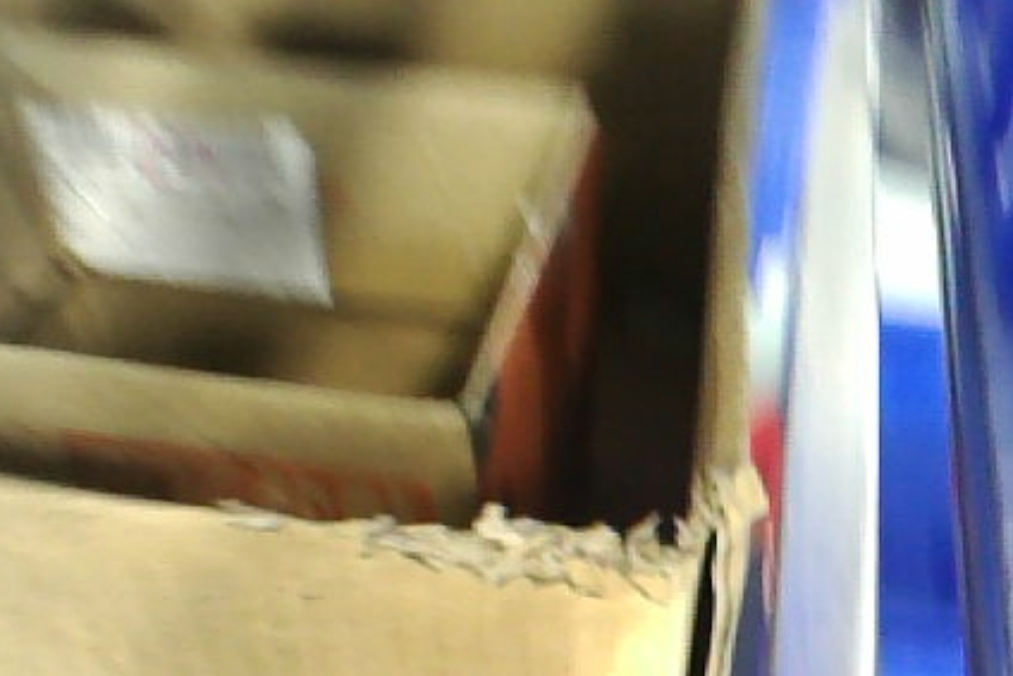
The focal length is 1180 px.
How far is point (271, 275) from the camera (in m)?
0.457
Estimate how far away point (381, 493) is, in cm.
28.4
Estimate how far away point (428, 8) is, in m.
0.451
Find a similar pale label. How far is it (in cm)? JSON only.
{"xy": [182, 199], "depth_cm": 43.8}
